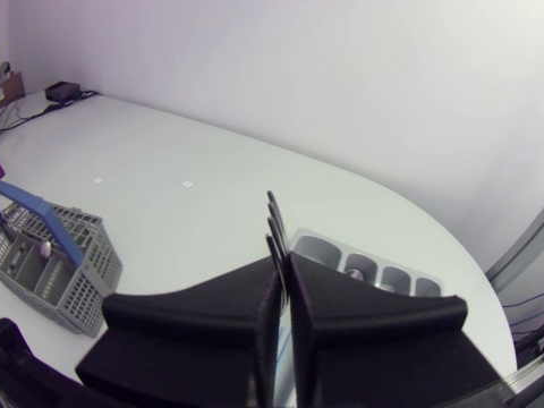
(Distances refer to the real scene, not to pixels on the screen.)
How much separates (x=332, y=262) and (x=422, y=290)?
179mm

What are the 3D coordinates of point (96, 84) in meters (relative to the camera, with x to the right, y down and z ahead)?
(-0.801, -0.519, 0.869)

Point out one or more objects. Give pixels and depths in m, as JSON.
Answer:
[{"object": "organizer", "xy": [373, 270], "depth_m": 0.393}]

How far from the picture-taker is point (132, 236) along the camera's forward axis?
0.431 meters

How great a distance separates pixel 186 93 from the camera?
2.435 feet

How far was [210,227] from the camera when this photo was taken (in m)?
0.478

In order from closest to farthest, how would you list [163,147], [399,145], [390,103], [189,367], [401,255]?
[189,367], [401,255], [390,103], [399,145], [163,147]

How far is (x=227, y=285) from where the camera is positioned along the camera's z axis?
0.211 ft

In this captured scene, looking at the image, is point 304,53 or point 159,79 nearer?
point 304,53

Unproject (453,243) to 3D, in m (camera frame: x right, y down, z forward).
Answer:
(0.451, 0.105, 0.523)

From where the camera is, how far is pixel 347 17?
44.8 centimetres

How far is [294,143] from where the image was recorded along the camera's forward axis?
716 mm

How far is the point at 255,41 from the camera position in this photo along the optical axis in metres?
0.565

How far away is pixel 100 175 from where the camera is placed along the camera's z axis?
53.2cm

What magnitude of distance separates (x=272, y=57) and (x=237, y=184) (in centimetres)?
33.6

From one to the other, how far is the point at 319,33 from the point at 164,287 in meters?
0.613

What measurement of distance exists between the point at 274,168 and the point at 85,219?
45.2 centimetres
